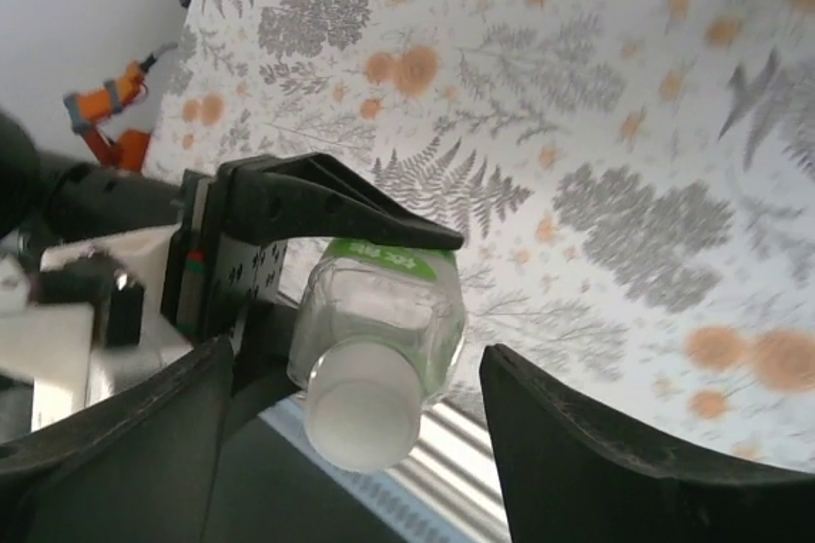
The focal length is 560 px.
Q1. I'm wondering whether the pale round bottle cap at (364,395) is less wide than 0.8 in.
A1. no

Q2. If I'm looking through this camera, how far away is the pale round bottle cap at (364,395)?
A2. Around 14.6 cm.

